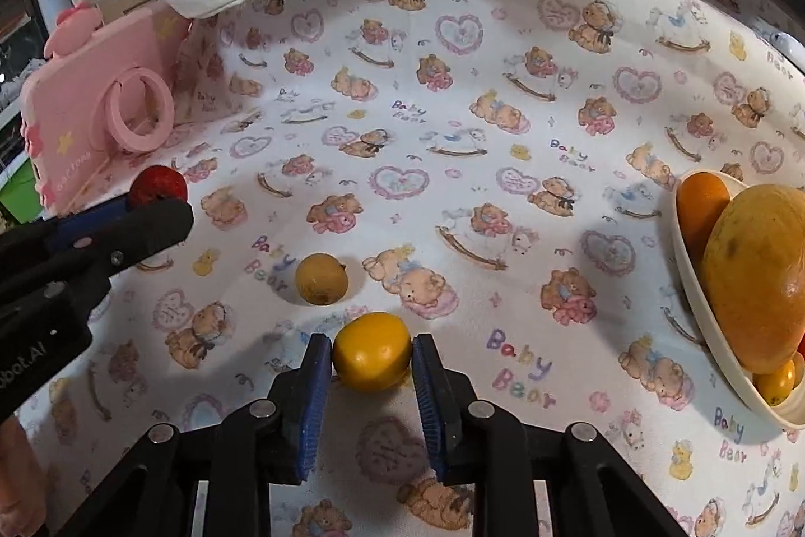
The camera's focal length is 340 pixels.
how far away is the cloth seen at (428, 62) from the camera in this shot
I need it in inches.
About 9.3 in from the camera.
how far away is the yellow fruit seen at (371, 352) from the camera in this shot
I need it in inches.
About 4.5 in from the camera.
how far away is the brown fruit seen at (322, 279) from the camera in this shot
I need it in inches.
About 5.6 in from the camera.
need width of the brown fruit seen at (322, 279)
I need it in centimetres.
My estimate is 2.3 cm.
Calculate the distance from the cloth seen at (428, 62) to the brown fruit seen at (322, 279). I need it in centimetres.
Estimated: 19.6 cm.
